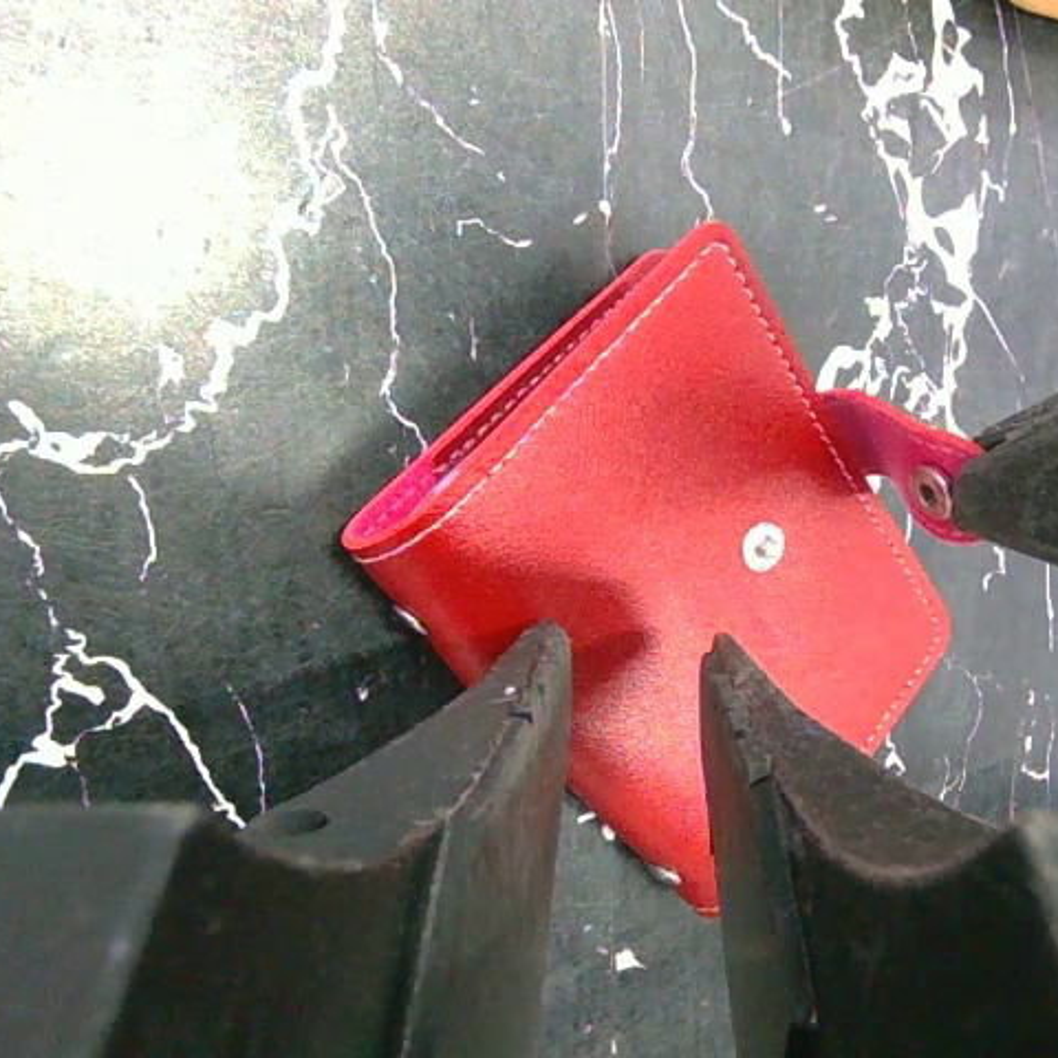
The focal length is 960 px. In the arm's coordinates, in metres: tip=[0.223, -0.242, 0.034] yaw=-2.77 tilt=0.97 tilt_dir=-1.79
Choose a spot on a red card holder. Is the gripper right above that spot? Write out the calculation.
Red card holder: pixel (638, 505)
Spot straight below the gripper: (601, 643)
Error right in the image ~ 0.004 m
Error up in the image ~ 0.022 m
Image right, in the arm's axes = (cos(yaw), sin(yaw)) = (cos(-2.77), sin(-2.77)) = (-0.932, -0.363)
Image up, in the arm's axes = (-sin(yaw), cos(yaw)) = (0.363, -0.932)
Move = error right * image right + error up * image up = 0.004 * (-0.932, -0.363) + 0.022 * (0.363, -0.932) = (0.004, -0.022) m
New position = tip + move = (0.223, -0.242) + (0.004, -0.022) = (0.227, -0.264) m
Length of the move = sqrt(0.004**2 + (-0.022)**2) = 0.022 m
Lined up (within 0.02 m)? 0.022 >= 0.02, so no
